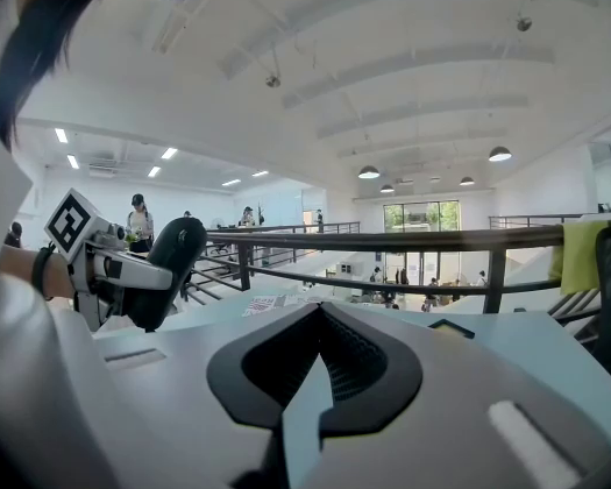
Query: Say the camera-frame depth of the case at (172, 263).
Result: about 19.1 centimetres
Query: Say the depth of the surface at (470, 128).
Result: about 268.7 centimetres
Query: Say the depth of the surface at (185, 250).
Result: about 20.1 centimetres
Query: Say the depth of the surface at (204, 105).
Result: about 231.2 centimetres
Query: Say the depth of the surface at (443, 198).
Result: about 458.3 centimetres
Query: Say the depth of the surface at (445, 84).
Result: about 181.4 centimetres
